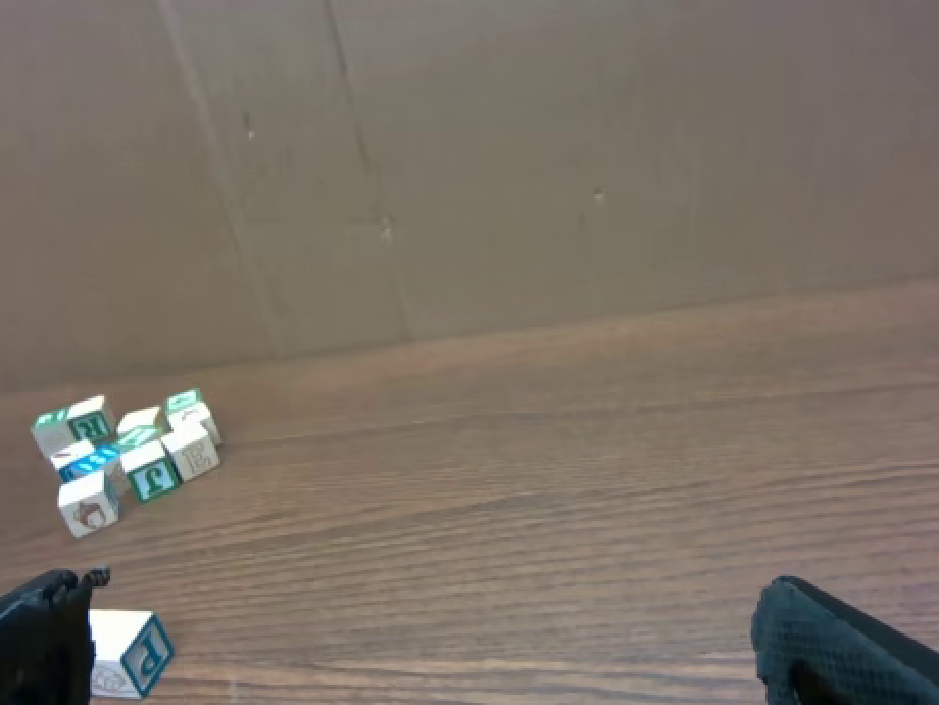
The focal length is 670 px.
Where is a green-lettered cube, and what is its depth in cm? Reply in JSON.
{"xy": [147, 462], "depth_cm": 48.0}
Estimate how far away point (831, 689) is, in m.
0.078
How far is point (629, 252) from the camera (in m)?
0.582
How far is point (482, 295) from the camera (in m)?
0.624
